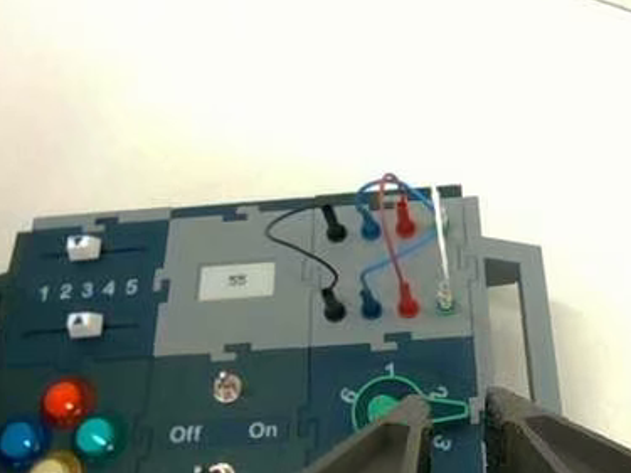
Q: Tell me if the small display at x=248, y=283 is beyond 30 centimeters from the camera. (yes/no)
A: Yes
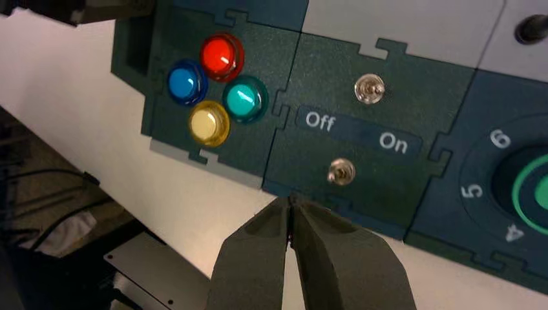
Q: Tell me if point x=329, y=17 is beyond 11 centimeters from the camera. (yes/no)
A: Yes
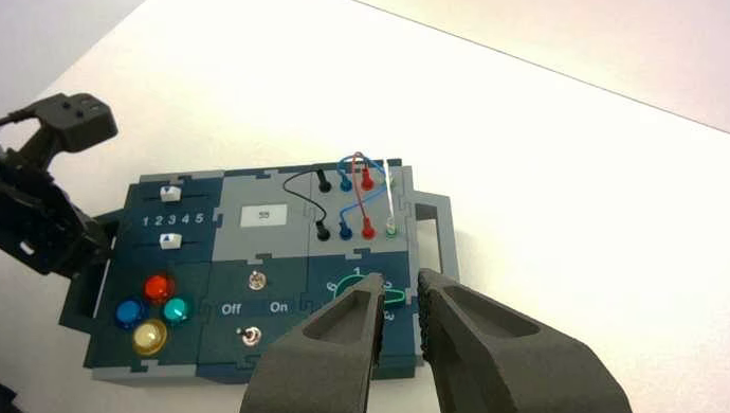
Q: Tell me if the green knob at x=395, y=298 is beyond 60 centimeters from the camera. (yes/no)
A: No
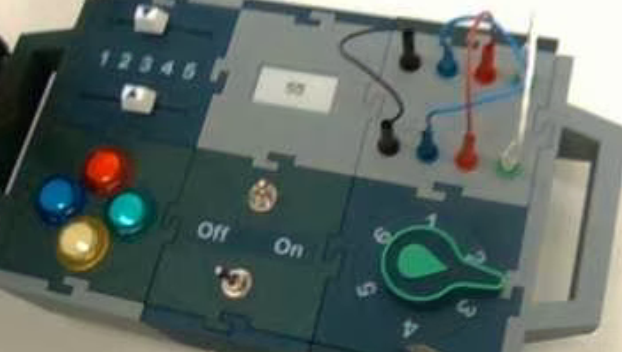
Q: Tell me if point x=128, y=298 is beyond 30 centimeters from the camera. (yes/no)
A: Yes
